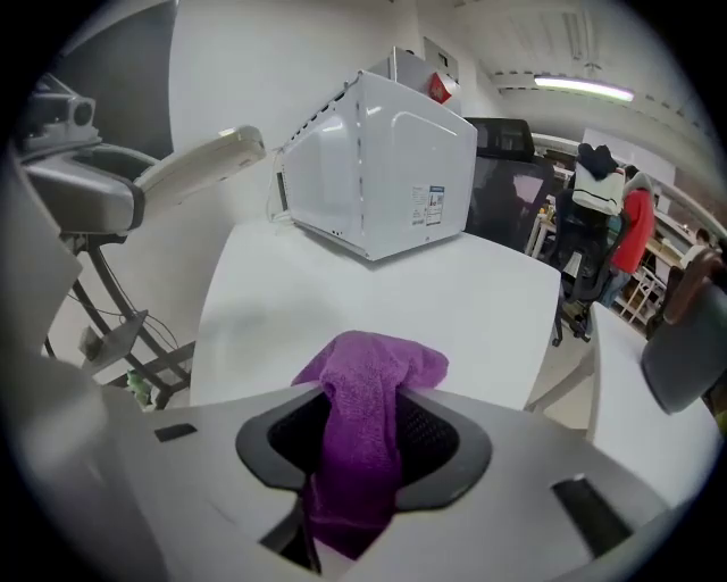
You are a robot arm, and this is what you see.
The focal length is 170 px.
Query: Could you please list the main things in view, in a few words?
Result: Cloth, white appliance, tables, office chairs, robot arm
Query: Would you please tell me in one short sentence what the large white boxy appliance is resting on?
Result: The large white boxy appliance is on a white table.
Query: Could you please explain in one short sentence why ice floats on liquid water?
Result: Ice floats because it is less dense than liquid water.
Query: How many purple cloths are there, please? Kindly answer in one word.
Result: One
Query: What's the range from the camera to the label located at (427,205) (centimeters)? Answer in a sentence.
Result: It's roughly 26.4 centimeters from the lens.
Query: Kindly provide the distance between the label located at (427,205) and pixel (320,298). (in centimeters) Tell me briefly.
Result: Best guess: 23.1 centimeters.
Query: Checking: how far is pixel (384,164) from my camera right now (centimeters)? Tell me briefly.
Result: Depth: 18.6 centimeters.
